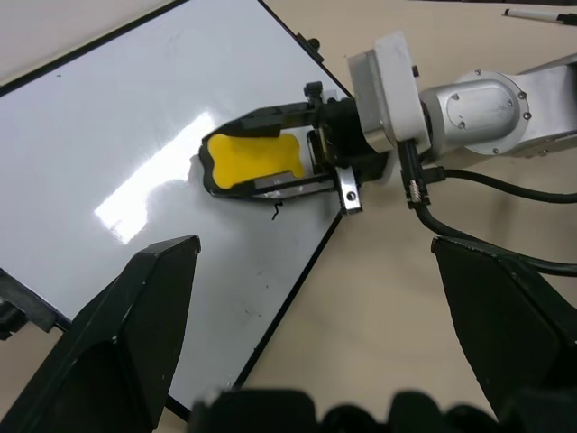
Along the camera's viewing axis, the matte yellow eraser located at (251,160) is 0.23m out.
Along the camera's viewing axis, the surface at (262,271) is 0.23m out.
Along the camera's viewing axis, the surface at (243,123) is 0.22m out.
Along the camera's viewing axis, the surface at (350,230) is 0.28m out.
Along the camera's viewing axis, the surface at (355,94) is 0.18m out.
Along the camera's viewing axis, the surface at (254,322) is 0.22m out.
